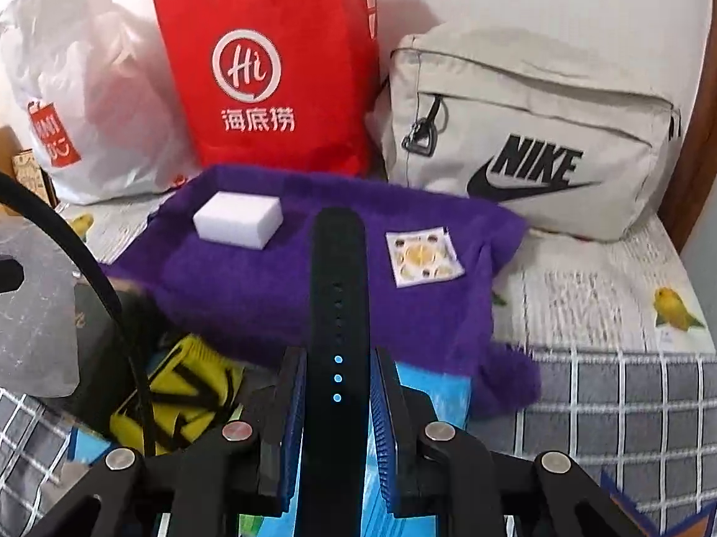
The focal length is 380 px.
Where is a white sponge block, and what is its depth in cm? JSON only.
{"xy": [238, 218], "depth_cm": 36.4}
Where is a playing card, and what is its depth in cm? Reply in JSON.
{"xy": [423, 255], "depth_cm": 35.0}
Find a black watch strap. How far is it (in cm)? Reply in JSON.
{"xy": [336, 311], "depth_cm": 12.7}
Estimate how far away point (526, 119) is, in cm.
32.0
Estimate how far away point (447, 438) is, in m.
0.07
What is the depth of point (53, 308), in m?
0.18
